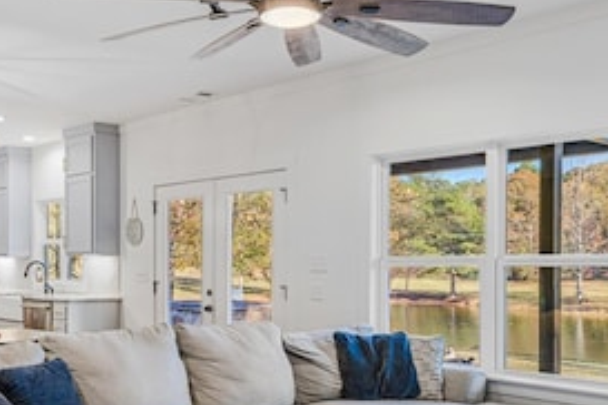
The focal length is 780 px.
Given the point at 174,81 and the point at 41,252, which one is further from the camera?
the point at 41,252

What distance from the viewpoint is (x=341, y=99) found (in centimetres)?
575

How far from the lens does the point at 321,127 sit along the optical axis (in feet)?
19.3

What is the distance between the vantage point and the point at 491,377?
476 cm

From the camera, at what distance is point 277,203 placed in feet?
20.2

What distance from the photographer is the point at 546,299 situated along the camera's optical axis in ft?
15.5

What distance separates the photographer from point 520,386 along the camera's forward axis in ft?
15.2

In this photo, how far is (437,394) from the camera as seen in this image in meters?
4.46

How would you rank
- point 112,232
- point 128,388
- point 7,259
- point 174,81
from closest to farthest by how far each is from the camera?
point 128,388 < point 174,81 < point 112,232 < point 7,259

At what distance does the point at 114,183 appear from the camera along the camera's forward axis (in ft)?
25.2

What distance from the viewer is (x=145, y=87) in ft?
20.3

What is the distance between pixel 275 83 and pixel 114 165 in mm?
2325

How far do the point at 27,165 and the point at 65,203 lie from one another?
54.7 inches

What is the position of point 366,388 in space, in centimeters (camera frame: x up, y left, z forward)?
(-104, -34, 437)

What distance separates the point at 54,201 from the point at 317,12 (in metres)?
6.68

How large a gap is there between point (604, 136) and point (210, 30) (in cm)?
228

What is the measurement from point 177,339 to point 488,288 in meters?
2.06

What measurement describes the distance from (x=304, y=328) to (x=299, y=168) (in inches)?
47.6

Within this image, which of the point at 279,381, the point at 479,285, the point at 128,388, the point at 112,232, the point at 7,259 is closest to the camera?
the point at 128,388

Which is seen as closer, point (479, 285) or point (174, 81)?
point (479, 285)

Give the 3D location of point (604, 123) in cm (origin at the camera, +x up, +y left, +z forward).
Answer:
(41, -157, 446)

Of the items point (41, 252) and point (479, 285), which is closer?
point (479, 285)

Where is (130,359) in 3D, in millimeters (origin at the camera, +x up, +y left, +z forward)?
(-714, 792, 3448)
